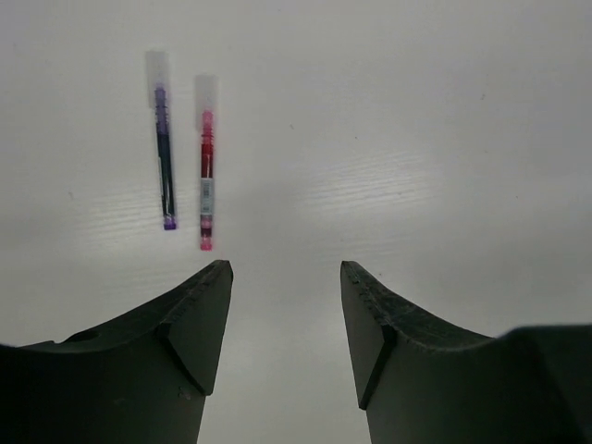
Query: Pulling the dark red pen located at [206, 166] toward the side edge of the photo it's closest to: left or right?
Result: left
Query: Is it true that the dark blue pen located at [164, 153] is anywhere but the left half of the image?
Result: no
